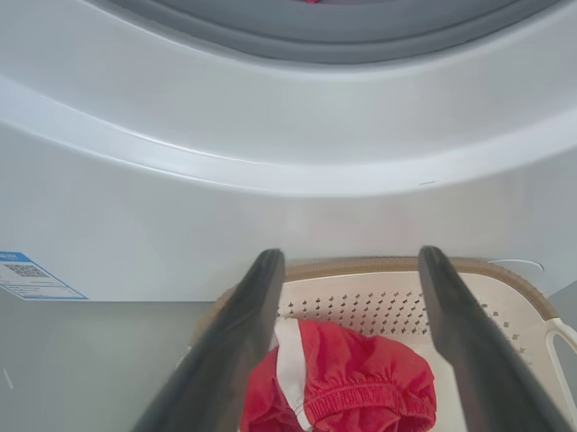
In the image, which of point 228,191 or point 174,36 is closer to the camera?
point 174,36

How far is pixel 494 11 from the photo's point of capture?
160 millimetres

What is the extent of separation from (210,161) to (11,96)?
0.108 meters

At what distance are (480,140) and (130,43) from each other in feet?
0.669

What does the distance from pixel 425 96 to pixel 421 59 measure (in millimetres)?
23

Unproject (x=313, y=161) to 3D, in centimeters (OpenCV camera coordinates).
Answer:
(1.8, -3.7, 24.2)

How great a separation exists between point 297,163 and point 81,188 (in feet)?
0.472

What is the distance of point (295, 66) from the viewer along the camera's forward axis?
7.69 inches

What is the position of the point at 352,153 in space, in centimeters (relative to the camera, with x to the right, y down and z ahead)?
(4.4, -4.2, 23.5)

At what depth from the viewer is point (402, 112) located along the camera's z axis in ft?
0.685

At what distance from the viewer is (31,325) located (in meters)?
0.422

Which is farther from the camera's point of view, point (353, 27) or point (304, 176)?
point (304, 176)

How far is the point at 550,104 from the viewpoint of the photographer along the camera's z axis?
0.180 meters

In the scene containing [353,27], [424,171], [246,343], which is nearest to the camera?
[246,343]

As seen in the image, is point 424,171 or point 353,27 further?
point 424,171

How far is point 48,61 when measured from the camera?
0.653 ft

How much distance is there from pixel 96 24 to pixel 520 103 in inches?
9.03

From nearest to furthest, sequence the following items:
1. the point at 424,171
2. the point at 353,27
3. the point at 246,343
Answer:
the point at 246,343 → the point at 353,27 → the point at 424,171

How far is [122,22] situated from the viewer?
0.183 metres

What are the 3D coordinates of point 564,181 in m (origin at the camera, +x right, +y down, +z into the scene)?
(0.193, -0.025, 0.215)

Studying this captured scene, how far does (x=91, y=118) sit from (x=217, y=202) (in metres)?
0.088

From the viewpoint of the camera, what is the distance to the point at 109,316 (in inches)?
16.78

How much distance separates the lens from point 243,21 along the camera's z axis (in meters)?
0.180
